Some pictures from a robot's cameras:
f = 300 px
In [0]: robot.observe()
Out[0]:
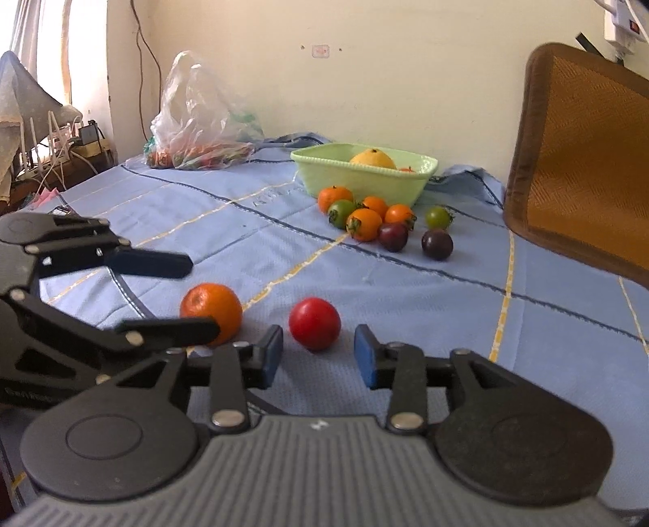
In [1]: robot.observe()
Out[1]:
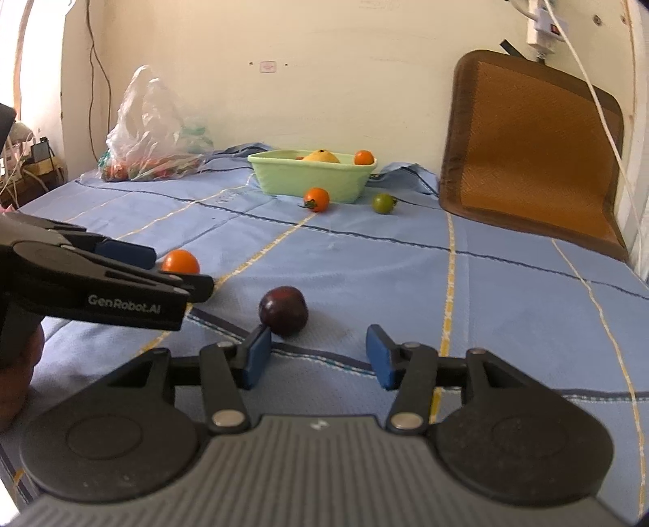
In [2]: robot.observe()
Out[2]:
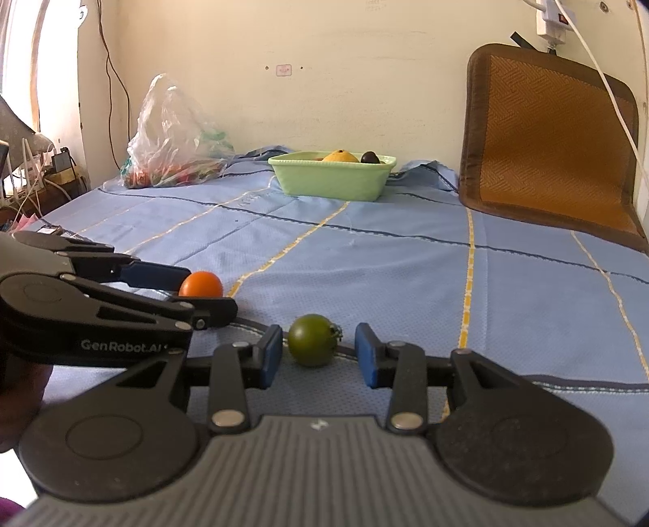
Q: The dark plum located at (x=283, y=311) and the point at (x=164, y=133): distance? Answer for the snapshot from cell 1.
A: The real-world distance between the dark plum located at (x=283, y=311) and the point at (x=164, y=133) is approximately 51.1 centimetres.
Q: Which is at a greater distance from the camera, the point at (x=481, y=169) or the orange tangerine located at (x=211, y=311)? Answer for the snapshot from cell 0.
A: In terms of distance to the camera, between the point at (x=481, y=169) and the orange tangerine located at (x=211, y=311) the larger belongs to the point at (x=481, y=169).
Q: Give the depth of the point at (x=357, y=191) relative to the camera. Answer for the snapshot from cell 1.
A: Along the camera's viewing axis, the point at (x=357, y=191) is 38.3 centimetres out.
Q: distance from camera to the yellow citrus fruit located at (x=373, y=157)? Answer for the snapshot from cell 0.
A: The distance from the camera to the yellow citrus fruit located at (x=373, y=157) comes out to 33.3 centimetres.
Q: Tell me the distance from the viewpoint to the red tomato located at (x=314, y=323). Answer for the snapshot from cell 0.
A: The depth at the red tomato located at (x=314, y=323) is 14.6 centimetres.
